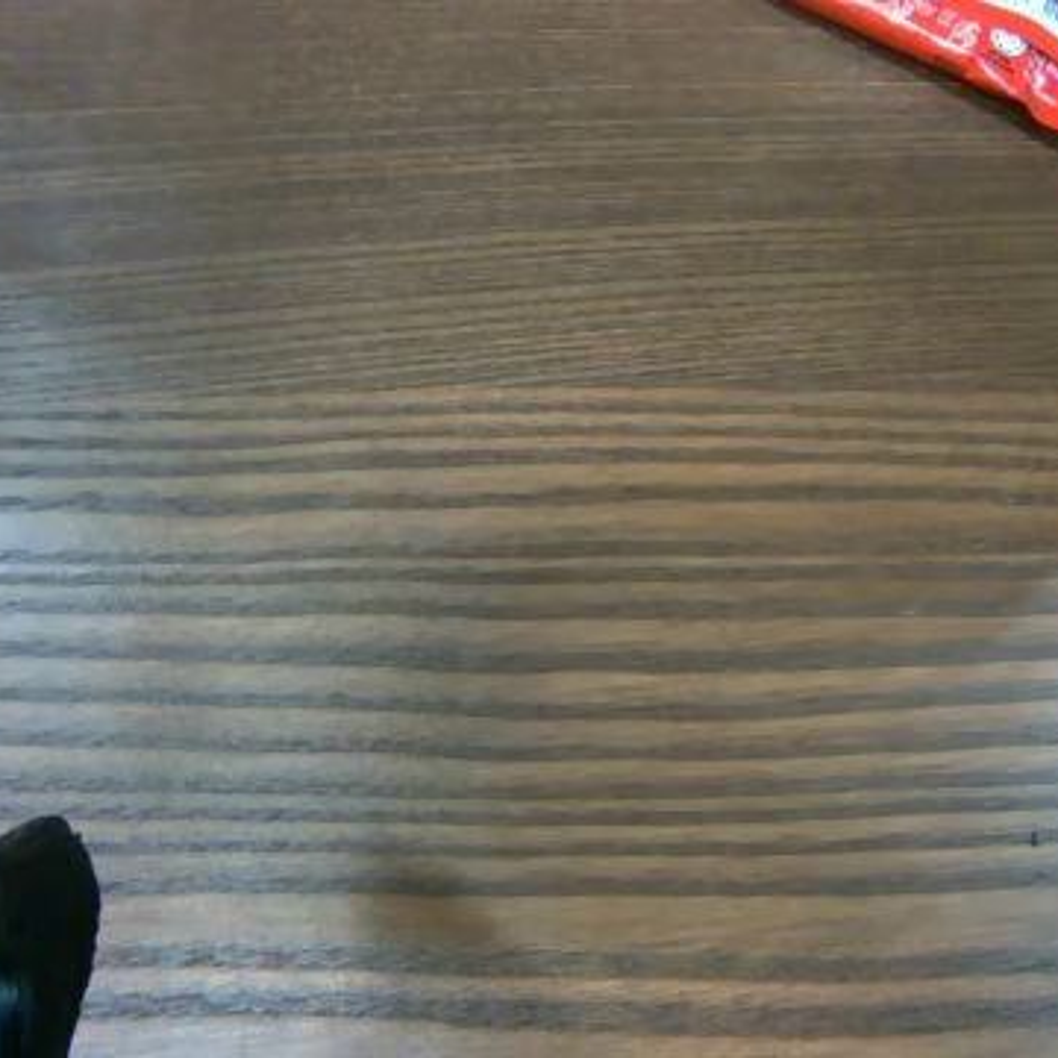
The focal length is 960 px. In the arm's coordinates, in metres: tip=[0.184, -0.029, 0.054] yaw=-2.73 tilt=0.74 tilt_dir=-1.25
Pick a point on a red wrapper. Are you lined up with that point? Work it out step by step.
Red wrapper: at (1021, 45)
Where the gripper would land if it went straight down: (592, 842)
Gap right in the picture ≈ 0.088 m
Gap up in the picture ≈ 0.164 m
Picture right, in the arm's axes = (cos(yaw), sin(yaw)) = (cos(-2.73), sin(-2.73)) = (-0.916, -0.400)
Picture up, in the arm's axes = (-sin(yaw), cos(yaw)) = (0.400, -0.916)
Move = gap right × picture right + gap up × picture up = 0.088 × (-0.916, -0.400) + 0.164 × (0.400, -0.916) = (-0.015, -0.185) m
New position = tip + move = (0.184, -0.029) + (-0.015, -0.185) = (0.169, -0.214) m
Distance to move = √((-0.015)² + (-0.185)²) = 0.186 m
Lined up (within 0.02 m)? 0.186 ≥ 0.02, so no
